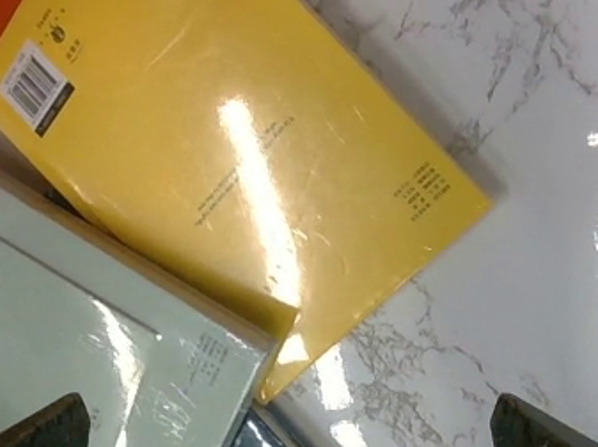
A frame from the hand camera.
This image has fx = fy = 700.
<question>If the yellow book at (165,80) and the teal book at (20,309) swapped places, on which side of the yellow book at (165,80) would the teal book at (20,309) then be in the image, right or left?
A) right
B) left</question>
<answer>A) right</answer>
<question>Rotate the picture 90 degrees clockwise. Does the yellow book at (165,80) end up below or above the teal book at (20,309)?
A) below
B) above</question>
<answer>A) below</answer>
